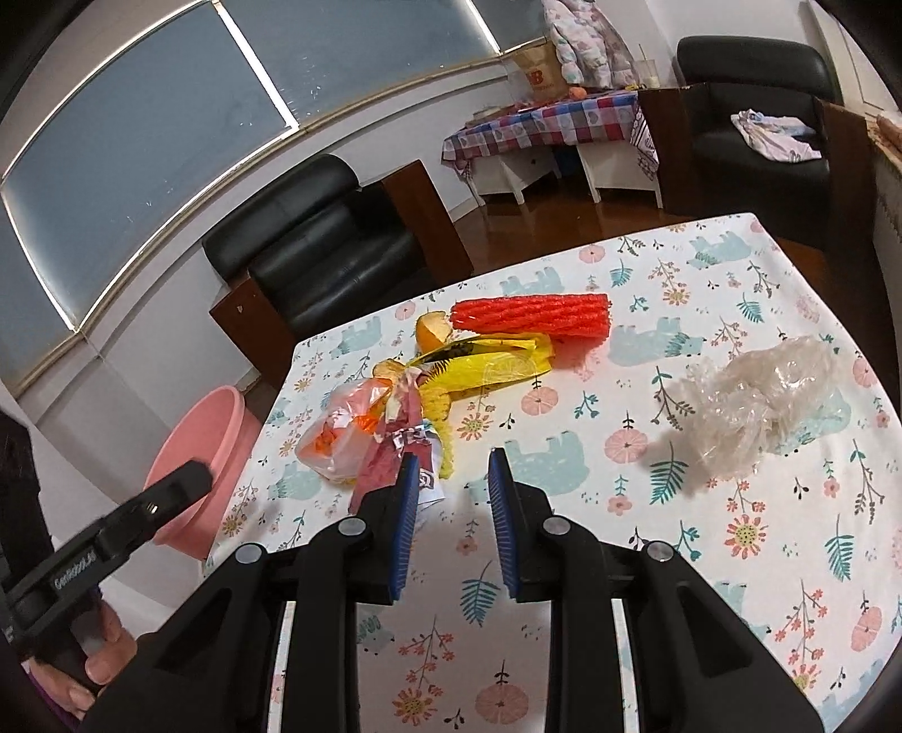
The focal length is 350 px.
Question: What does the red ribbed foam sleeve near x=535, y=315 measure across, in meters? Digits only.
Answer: 0.021

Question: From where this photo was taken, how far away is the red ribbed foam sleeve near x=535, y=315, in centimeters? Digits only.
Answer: 18.5

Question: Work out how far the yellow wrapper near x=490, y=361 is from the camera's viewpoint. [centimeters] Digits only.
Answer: 20.8

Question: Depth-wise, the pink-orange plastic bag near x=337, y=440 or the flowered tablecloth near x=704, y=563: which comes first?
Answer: flowered tablecloth

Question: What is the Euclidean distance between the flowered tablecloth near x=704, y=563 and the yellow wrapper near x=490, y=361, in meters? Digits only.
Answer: 0.160

